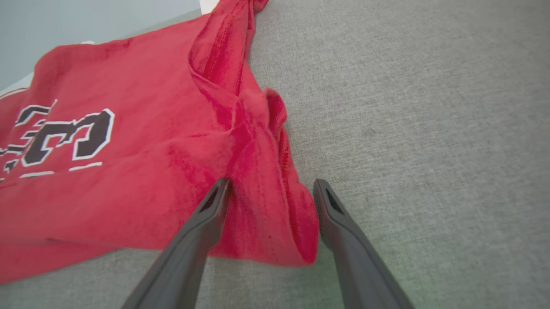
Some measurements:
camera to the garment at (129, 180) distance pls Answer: 12.4 centimetres
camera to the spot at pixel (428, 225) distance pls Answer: 8.9 centimetres
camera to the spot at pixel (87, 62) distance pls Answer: 21.0 centimetres
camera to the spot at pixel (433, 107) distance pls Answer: 11.2 centimetres
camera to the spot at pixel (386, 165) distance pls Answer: 10.3 centimetres
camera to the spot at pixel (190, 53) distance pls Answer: 16.0 centimetres
